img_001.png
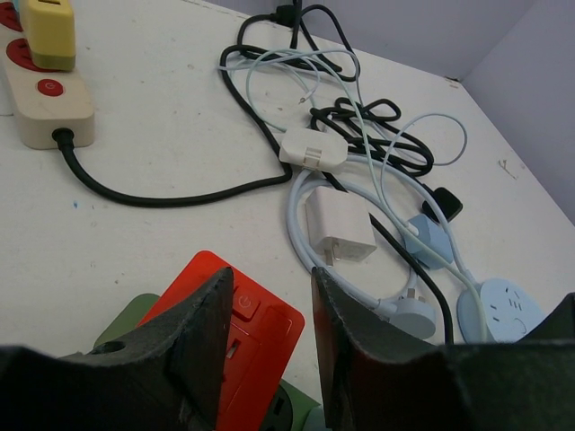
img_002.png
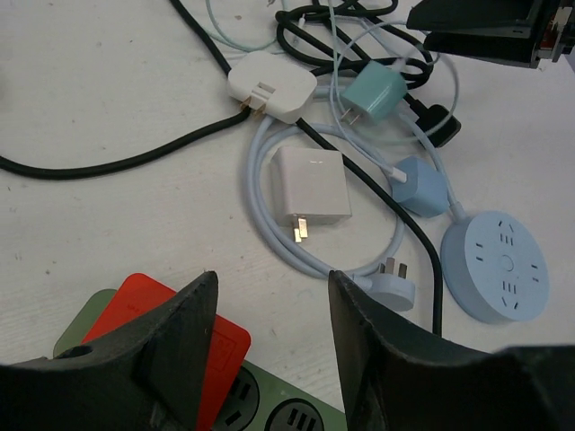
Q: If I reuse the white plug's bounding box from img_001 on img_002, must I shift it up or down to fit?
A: Up.
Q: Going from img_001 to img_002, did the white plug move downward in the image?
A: No.
